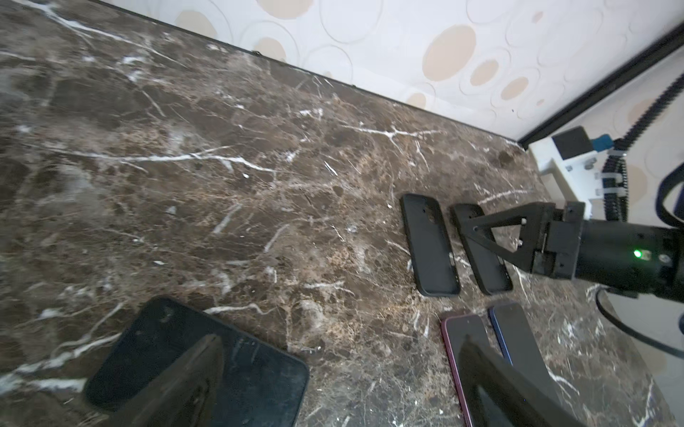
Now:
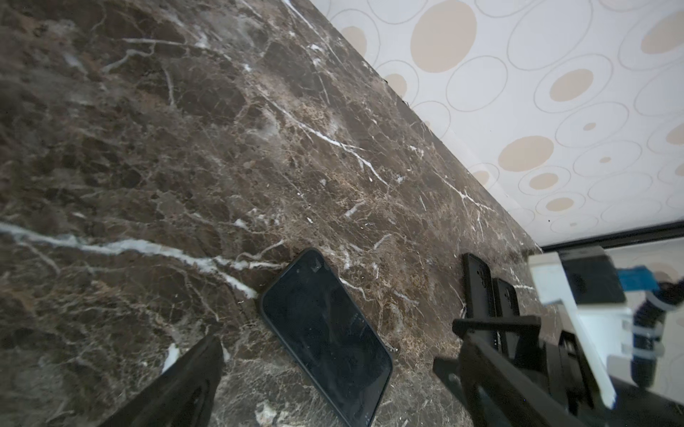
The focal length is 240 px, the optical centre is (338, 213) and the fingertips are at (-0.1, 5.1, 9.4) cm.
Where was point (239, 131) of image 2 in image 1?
[26, 208]
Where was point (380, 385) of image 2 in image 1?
[293, 401]
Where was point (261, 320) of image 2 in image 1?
[98, 410]
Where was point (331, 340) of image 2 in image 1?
[207, 387]
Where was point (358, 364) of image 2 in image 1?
[253, 395]
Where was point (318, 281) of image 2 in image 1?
[171, 330]
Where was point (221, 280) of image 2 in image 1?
[32, 390]
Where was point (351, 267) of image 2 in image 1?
[233, 288]
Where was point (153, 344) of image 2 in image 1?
out of view
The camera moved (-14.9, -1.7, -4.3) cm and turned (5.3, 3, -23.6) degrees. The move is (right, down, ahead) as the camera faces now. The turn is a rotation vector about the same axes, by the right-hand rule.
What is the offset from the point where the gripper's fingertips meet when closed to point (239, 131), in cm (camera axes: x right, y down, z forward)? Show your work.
In image 1: (26, 208)
Lens distortion: small
Corrected for the turn = (26, 208) rotated by (-5.3, -3, 23.6) degrees = (24, 97)
Disparity in x = 24 - 239 = -215 px
Pixels from centre = 24 - 338 = -314 px
Depth = (focal length * move right - pixels from centre * move ahead) / disparity = (240 * (-14.9) - (-314) * (-4.3)) / (-215) = (-3576 - 1350.2) / (-215) = -4926.2 / (-215) = 22.9 cm
Right of the camera ≈ -9.5 cm
Down from the camera ≈ -7.3 cm
From the fingertips = (right, down, depth) - fingertips = (-9.5, -7.3, 22.9) - (-0.1, 5.1, 9.4) = (-9.4, -12.4, 13.5) cm
If I closed now, would that point be between the fingertips? no
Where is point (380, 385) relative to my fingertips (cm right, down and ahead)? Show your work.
In image 1: (293, 401)
Lens distortion: small
Corrected for the turn = (293, 401) rotated by (-5.3, -3, 23.6) degrees = (192, 402)
Disparity in x = 192 - 380 = -188 px
Pixels from centre = 192 - 338 = -146 px
Depth = (focal length * move right - pixels from centre * move ahead) / disparity = (240 * (-14.9) - (-146) * (-4.3)) / (-188) = (-3576 - 627.8) / (-188) = -4203.8 / (-188) = 22.4 cm
Right of the camera ≈ 3.9 cm
Down from the camera ≈ 15.1 cm
From the fingertips = (right, down, depth) - fingertips = (3.9, 15.1, 22.4) - (-0.1, 5.1, 9.4) = (4.0, 10.0, 13.0) cm
If I closed now, would that point be between the fingertips? no
